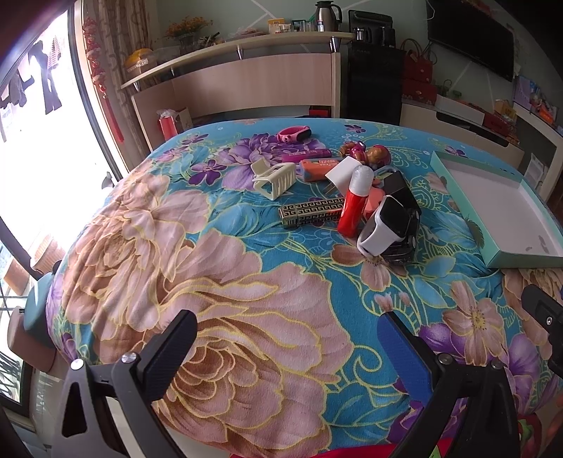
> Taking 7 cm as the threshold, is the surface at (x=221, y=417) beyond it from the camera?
Yes.
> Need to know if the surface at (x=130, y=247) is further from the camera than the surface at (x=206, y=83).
No.
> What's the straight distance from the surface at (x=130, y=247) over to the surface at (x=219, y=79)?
My estimate is 155 cm.
